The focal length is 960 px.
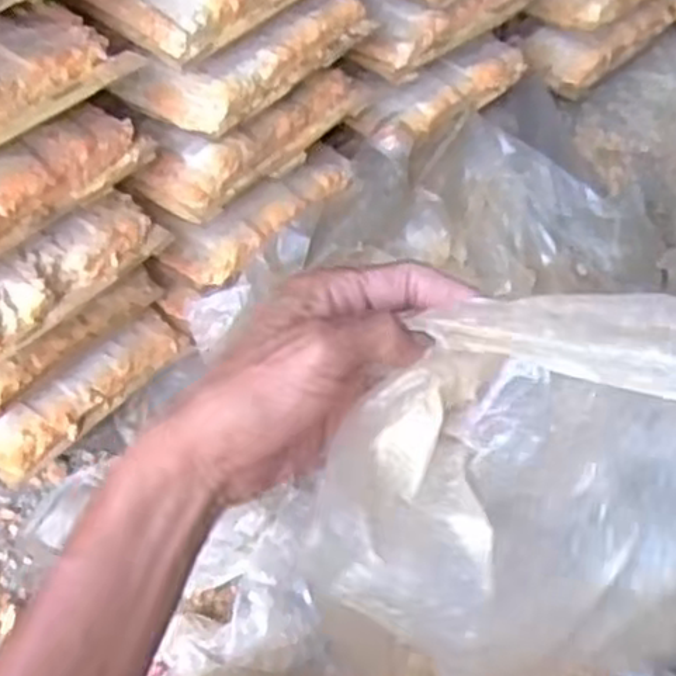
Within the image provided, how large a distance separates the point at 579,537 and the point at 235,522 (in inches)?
15.10

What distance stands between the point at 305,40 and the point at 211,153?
0.387 feet

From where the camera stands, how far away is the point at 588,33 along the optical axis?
117.9 cm

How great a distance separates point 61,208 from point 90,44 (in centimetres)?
11.8

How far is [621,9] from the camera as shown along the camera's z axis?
1.17 metres

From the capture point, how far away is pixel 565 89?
3.964ft

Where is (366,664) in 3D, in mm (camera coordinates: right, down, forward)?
(24, 278, 789)

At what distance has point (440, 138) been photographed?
1.01 metres

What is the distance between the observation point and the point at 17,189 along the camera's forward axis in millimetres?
697

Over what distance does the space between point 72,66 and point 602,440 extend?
44.2cm

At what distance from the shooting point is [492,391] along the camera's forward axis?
42.9 centimetres

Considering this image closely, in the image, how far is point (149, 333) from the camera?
0.93 meters

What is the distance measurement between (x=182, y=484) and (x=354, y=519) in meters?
0.08

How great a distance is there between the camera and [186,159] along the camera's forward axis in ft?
2.72

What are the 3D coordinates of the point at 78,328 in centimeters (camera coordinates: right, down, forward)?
(-22.6, -0.6, 83.2)

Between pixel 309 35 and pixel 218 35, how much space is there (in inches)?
3.96

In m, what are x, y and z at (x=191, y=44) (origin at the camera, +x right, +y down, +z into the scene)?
(-0.107, -0.209, 0.729)

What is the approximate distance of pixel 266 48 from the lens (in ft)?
2.62
